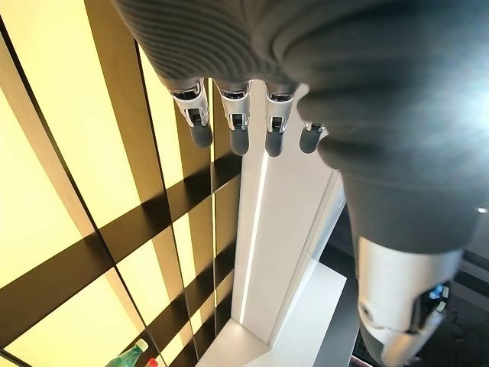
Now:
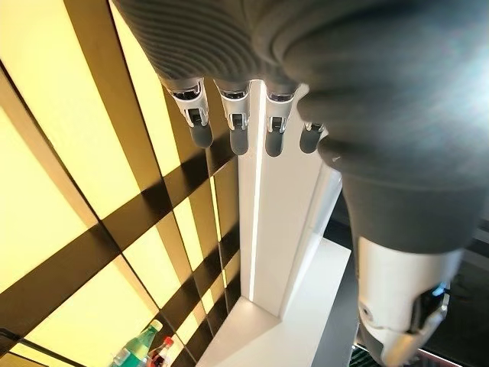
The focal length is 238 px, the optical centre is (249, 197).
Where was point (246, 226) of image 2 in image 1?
[243, 246]
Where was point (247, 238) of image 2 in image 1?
[242, 258]
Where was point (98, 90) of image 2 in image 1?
[112, 101]
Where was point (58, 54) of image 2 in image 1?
[76, 63]
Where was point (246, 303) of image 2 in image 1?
[235, 326]
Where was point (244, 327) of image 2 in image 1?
[231, 352]
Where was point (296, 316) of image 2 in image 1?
[286, 344]
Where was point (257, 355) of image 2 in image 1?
out of view
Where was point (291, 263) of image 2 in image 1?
[286, 287]
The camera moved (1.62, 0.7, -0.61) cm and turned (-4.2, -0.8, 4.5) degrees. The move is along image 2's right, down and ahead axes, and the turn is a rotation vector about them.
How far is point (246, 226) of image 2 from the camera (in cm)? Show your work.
Same point in image 1: (243, 246)
Lens distortion: small
With the camera's turn undone = (243, 246) rotated by (4.2, 0.8, -4.5) degrees = (250, 228)
Shift in x = 250 − 246 = 4 px, too small to triangulate
Estimated depth ≈ 121.8 cm
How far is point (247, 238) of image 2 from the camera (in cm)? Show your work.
Same point in image 1: (242, 258)
Lens distortion: small
With the camera's turn undone = (242, 258) rotated by (4.2, 0.8, -4.5) degrees = (249, 240)
Shift in x = 249 − 247 = 2 px, too small to triangulate
Estimated depth ≈ 128.1 cm
